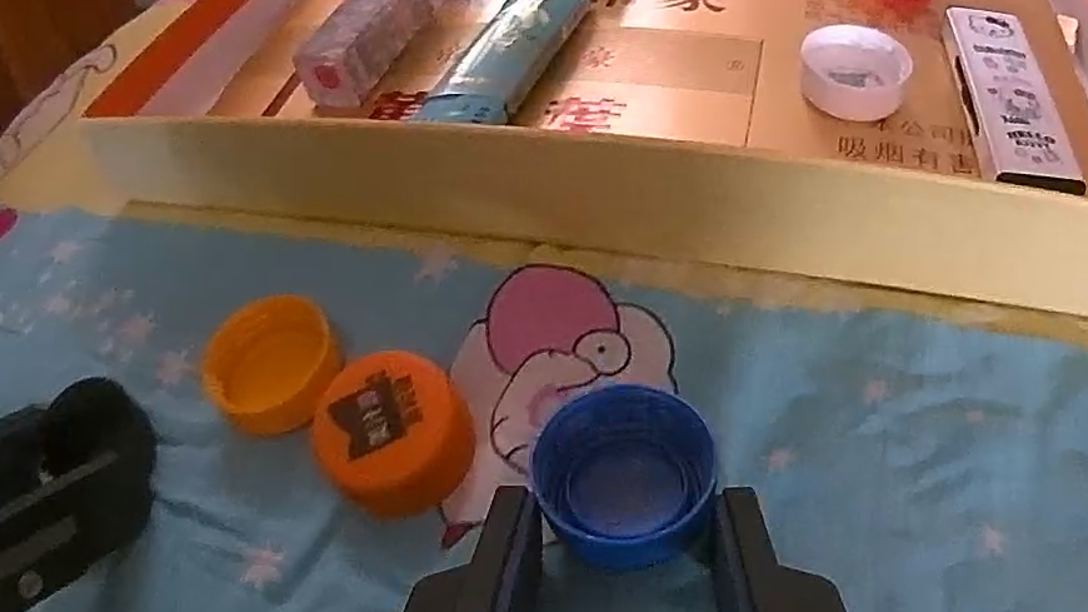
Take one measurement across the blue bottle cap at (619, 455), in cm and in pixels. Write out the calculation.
Actual span ≈ 3.0 cm
Edges: (599, 388), (652, 564)
Apparent span = √((652 - 599)² + (564 - 388)²) = 184 px
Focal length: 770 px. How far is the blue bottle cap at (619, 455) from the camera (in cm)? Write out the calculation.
Depth = focal length × actual span / apparent span = 770 × 3.0 / 184 = 12.6 cm
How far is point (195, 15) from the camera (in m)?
0.219
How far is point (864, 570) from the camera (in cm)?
12.3
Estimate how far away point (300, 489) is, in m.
0.139
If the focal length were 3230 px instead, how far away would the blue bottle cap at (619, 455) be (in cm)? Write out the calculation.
Depth = focal length × actual span / apparent span = 3230 × 3.0 / 184 = 52.7 cm
